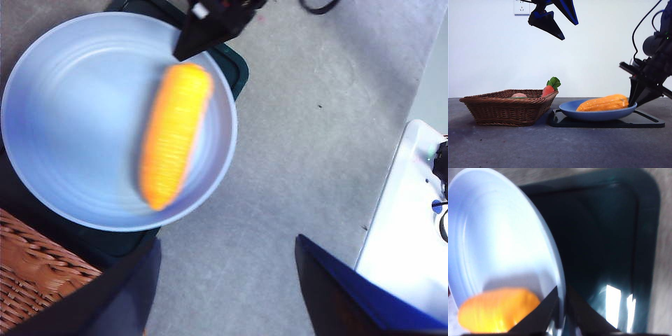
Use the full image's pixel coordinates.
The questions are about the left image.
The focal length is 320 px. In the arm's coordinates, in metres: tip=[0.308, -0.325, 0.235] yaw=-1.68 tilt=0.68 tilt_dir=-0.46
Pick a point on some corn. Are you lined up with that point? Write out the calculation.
Corn: at (173, 132)
Spot straight below the gripper: (174, 252)
Error right in the image ≈ -0.012 m
Error up in the image ≈ 0.105 m
Image right, in the arm's axes = (cos(yaw), sin(yaw)) = (cos(-1.68), sin(-1.68)) = (-0.109, -0.994)
Image up, in the arm's axes = (-sin(yaw), cos(yaw)) = (0.994, -0.109)
Move = error right * image right + error up * image up = -0.012 * (-0.109, -0.994) + 0.105 * (0.994, -0.109) = (0.106, 0.000) m
New position = tip + move = (0.308, -0.325) + (0.106, 0.000) = (0.414, -0.325) m
Distance to move = sqrt(0.106^2 + 0.000^2) = 0.106 m
Lined up (within 0.02 m)? 0.106 >= 0.02, so no
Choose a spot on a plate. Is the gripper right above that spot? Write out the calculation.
Plate: at (63, 118)
Spot straight below the gripper: (174, 252)
Error right in the image ≈ -0.111 m
Error up in the image ≈ 0.124 m
Image right, in the arm's axes = (cos(yaw), sin(yaw)) = (cos(-1.68), sin(-1.68)) = (-0.109, -0.994)
Image up, in the arm's axes = (-sin(yaw), cos(yaw)) = (0.994, -0.109)
Move = error right * image right + error up * image up = -0.111 * (-0.109, -0.994) + 0.124 * (0.994, -0.109) = (0.135, 0.097) m
New position = tip + move = (0.308, -0.325) + (0.135, 0.097) = (0.443, -0.228) m
Distance to move = sqrt(0.135^2 + 0.097^2) = 0.166 m
Lined up (within 0.02 m)? 0.166 >= 0.02, so no
